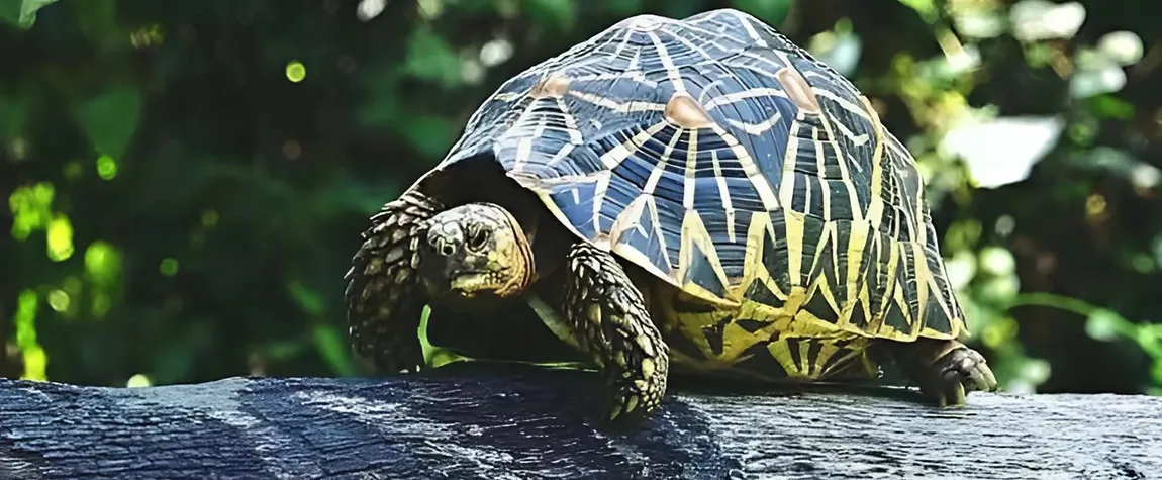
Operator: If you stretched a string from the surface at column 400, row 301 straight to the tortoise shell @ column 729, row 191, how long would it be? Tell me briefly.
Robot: Just about 124mm.
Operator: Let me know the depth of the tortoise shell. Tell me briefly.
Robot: It's 623mm away.
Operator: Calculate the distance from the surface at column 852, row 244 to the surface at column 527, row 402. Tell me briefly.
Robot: About 144mm.
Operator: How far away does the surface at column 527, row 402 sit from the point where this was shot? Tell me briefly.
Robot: It's 598mm away.
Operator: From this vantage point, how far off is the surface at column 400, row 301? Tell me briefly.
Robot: I'd estimate 624mm.
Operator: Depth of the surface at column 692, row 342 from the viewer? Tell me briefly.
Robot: Around 625mm.
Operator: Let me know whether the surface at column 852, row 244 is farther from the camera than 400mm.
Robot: Yes
